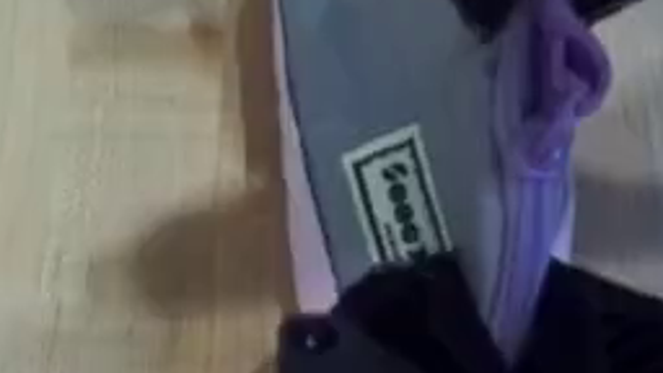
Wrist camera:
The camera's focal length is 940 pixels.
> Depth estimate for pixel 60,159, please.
about 26.5 centimeters
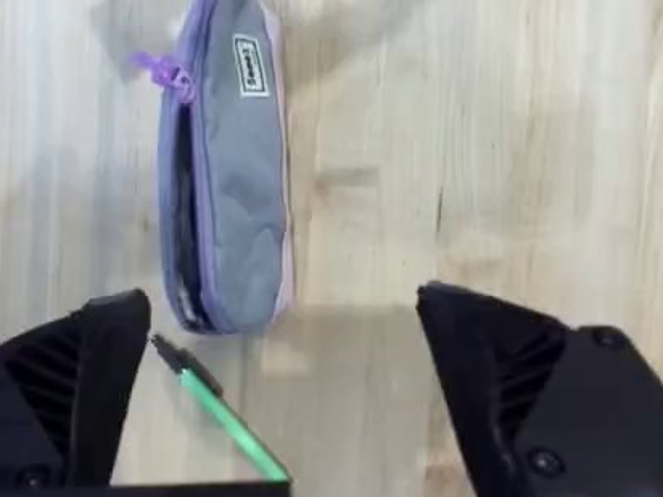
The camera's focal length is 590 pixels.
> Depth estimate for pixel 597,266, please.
about 42.7 centimeters
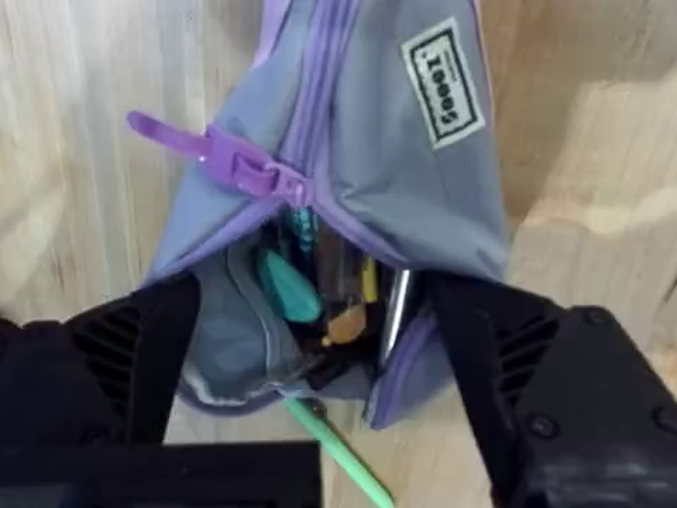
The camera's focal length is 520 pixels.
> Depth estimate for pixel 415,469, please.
about 32.9 centimeters
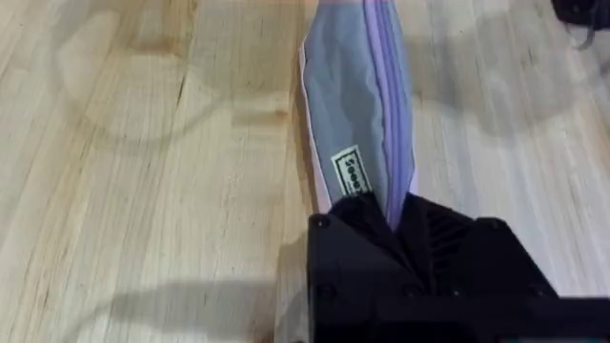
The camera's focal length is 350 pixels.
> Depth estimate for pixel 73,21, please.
about 30.2 centimeters
